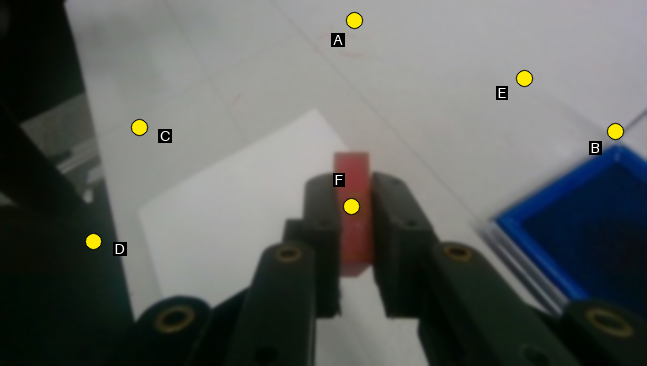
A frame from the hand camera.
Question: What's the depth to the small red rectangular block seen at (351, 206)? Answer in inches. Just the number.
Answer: 3.8

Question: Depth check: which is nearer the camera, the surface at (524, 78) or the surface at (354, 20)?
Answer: surface at (524, 78)

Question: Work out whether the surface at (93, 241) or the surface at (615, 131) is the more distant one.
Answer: surface at (93, 241)

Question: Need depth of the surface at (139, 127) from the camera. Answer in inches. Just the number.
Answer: 10.8

